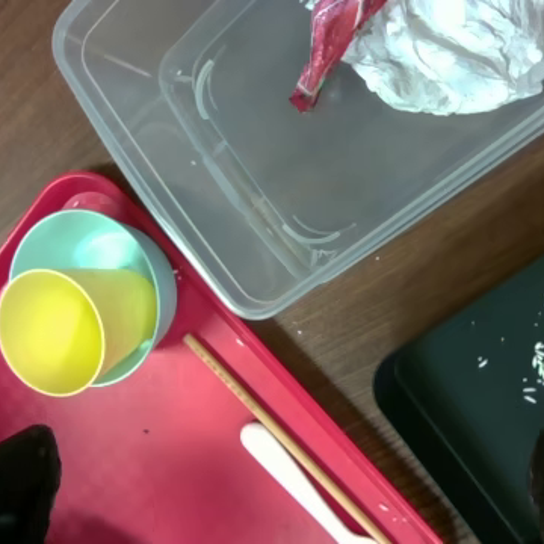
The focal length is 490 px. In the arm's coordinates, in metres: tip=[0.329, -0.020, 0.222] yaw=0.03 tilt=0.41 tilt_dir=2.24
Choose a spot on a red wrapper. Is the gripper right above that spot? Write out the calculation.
Red wrapper: at (330, 46)
Going straight down, the gripper lands at: (385, 290)
Offset right in the image ≈ -0.033 m
Offset up in the image ≈ 0.147 m
Image right, in the arm's axes = (cos(yaw), sin(yaw)) = (cos(0.03), sin(0.03)) = (1.000, 0.030)
Image up, in the arm's axes = (-sin(yaw), cos(yaw)) = (-0.030, 1.000)
Move = offset right × image right + offset up × image up = -0.033 × (1.000, 0.030) + 0.147 × (-0.030, 1.000) = (-0.037, 0.146) m
Goal = tip + move = (0.329, -0.020) + (-0.037, 0.146) = (0.292, 0.126) m
Length of the move = √((-0.037)² + 0.146²) = 0.151 m
Lined up (within 0.02 m)? 0.151 ≥ 0.02, so no
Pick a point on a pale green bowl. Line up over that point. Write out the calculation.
Pale green bowl: at (77, 239)
Going straight down, the gripper lands at: (385, 290)
Offset right in the image ≈ -0.214 m
Offset up in the image ≈ 0.030 m
Image right, in the arm's axes = (cos(yaw), sin(yaw)) = (cos(0.03), sin(0.03)) = (1.000, 0.030)
Image up, in the arm's axes = (-sin(yaw), cos(yaw)) = (-0.030, 1.000)
Move = offset right × image right + offset up × image up = -0.214 × (1.000, 0.030) + 0.030 × (-0.030, 1.000) = (-0.215, 0.024) m
Goal = tip + move = (0.329, -0.020) + (-0.215, 0.024) = (0.114, 0.004) m
Length of the move = √((-0.215)² + 0.024²) = 0.216 m
Lined up to begin with (within 0.02 m)? 0.216 ≥ 0.02, so no
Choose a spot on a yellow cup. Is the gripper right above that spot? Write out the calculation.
Yellow cup: at (77, 315)
Going straight down, the gripper lands at: (385, 290)
Offset right in the image ≈ -0.189 m
Offset up in the image ≈ -0.016 m
Image right, in the arm's axes = (cos(yaw), sin(yaw)) = (cos(0.03), sin(0.03)) = (1.000, 0.030)
Image up, in the arm's axes = (-sin(yaw), cos(yaw)) = (-0.030, 1.000)
Move = offset right × image right + offset up × image up = -0.189 × (1.000, 0.030) + (-0.016) × (-0.030, 1.000) = (-0.189, -0.022) m
Goal = tip + move = (0.329, -0.020) + (-0.189, -0.022) = (0.140, -0.042) m
Length of the move = √((-0.189)² + (-0.022)²) = 0.190 m
Lined up (within 0.02 m)? 0.190 ≥ 0.02, so no
